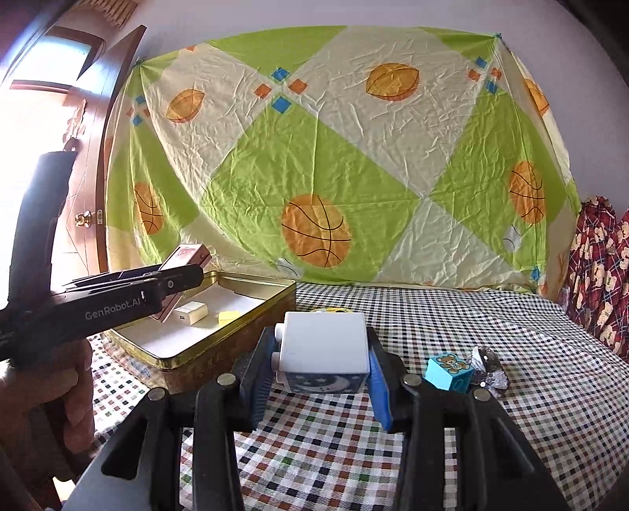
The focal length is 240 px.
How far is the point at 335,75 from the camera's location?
43.8 centimetres

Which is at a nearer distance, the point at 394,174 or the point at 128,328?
the point at 128,328

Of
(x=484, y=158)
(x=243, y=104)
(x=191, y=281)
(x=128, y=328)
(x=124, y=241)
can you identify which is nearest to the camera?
(x=191, y=281)

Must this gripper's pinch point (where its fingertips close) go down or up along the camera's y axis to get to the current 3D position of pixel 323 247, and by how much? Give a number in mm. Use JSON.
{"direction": "up", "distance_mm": 87}

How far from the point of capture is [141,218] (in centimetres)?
57.5

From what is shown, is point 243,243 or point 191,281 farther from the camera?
point 243,243

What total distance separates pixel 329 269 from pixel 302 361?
449 millimetres

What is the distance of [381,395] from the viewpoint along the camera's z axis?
7.5 centimetres

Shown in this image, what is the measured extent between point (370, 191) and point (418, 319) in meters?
0.280

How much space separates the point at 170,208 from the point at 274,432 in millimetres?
638

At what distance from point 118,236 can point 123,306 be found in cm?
79.6

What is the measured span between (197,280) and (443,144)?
1.793 ft

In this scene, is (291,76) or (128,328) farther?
(291,76)

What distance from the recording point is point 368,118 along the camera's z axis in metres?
0.453

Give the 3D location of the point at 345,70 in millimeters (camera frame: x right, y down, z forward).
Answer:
(68, -482, 431)

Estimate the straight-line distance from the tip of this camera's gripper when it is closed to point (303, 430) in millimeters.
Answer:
98

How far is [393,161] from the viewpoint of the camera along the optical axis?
46.6 cm

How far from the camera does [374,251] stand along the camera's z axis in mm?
512

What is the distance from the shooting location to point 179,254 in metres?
0.188

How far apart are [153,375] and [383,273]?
0.472m

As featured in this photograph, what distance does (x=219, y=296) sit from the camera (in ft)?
1.447

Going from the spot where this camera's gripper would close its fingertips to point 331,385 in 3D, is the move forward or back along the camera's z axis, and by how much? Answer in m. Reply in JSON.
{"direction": "back", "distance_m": 0.031}

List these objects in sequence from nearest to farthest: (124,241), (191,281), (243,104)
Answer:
(191,281)
(243,104)
(124,241)

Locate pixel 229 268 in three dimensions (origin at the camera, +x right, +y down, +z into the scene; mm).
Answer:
(-230, -5, 606)

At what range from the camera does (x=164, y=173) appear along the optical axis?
1.837 feet

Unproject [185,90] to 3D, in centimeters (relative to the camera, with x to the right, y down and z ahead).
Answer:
(-39.1, -53.3, 48.4)

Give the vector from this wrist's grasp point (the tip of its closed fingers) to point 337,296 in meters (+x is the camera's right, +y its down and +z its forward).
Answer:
(0.039, 0.016, 0.359)
